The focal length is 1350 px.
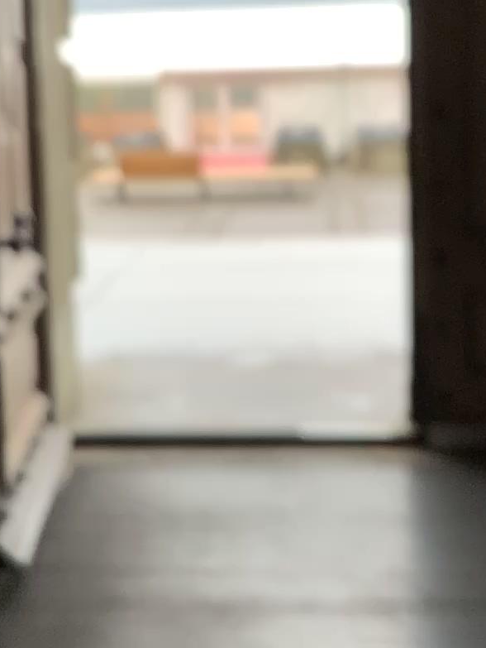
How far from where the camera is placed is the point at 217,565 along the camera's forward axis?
390 cm

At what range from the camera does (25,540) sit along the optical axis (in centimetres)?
410

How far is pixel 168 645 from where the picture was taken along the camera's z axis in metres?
3.39

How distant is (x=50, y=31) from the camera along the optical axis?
472 centimetres

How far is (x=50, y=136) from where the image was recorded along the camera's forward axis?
4.81 metres

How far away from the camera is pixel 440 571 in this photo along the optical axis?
12.5 feet
